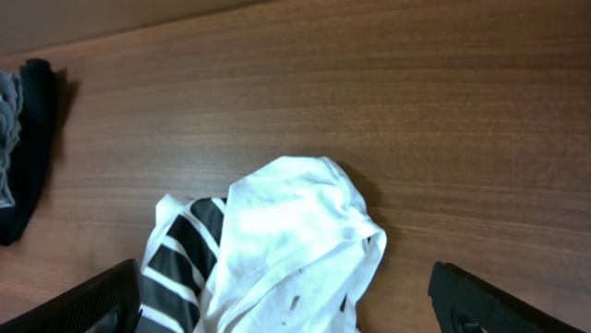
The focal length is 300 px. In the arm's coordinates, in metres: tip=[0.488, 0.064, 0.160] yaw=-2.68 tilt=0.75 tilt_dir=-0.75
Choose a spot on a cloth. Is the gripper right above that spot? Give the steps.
Cloth: at (261, 259)
Going straight down, the gripper lands at: (353, 259)
Gap right in the picture ~ -0.069 m
Gap up in the picture ~ 0.000 m
Picture right, in the arm's axes = (cos(yaw), sin(yaw)) = (cos(-2.68), sin(-2.68)) = (-0.895, -0.445)
Picture up, in the arm's axes = (-sin(yaw), cos(yaw)) = (0.445, -0.895)
Move = gap right * picture right + gap up * picture up = -0.069 * (-0.895, -0.445) + 0.000 * (0.445, -0.895) = (0.062, 0.031) m
New position = tip + move = (0.488, 0.064) + (0.062, 0.031) = (0.550, 0.095) m
Distance to move = sqrt(0.062**2 + 0.031**2) = 0.069 m
Lined up (within 0.02 m)? 0.069 >= 0.02, so no
